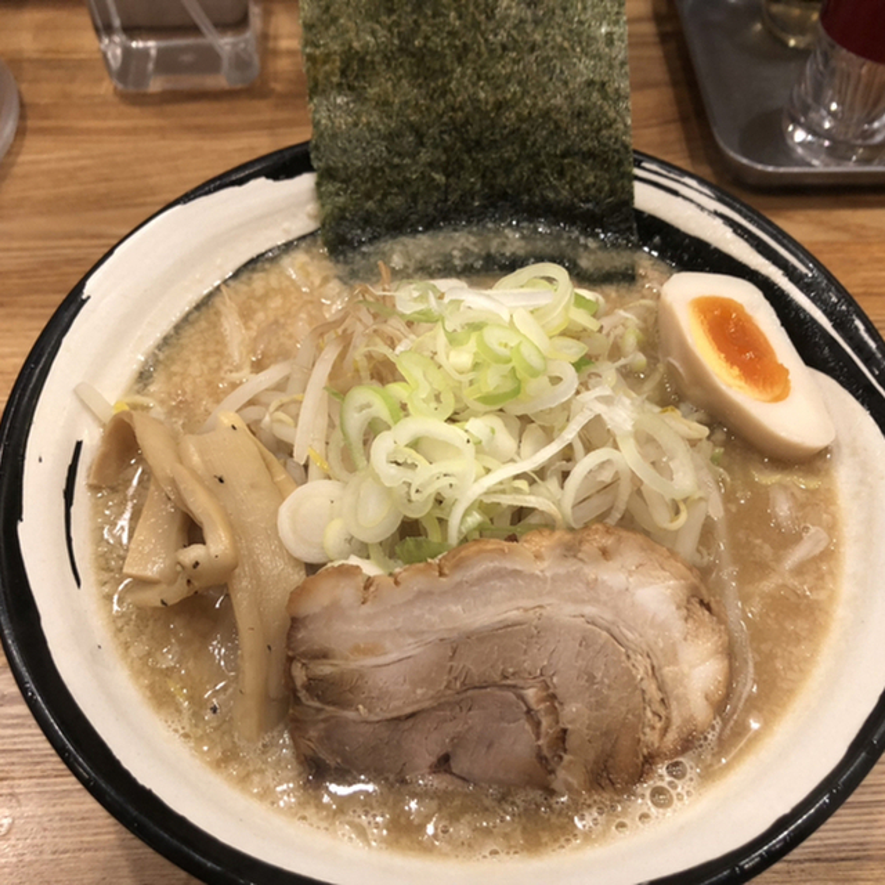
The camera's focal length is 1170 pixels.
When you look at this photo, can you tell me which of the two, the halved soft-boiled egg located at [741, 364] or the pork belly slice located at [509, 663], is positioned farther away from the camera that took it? The halved soft-boiled egg.
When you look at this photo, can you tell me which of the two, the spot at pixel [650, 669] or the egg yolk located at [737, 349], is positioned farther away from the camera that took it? The egg yolk located at [737, 349].
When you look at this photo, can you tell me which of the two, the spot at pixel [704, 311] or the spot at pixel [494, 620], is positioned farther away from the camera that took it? The spot at pixel [704, 311].
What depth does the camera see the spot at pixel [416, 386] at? 267 millimetres.
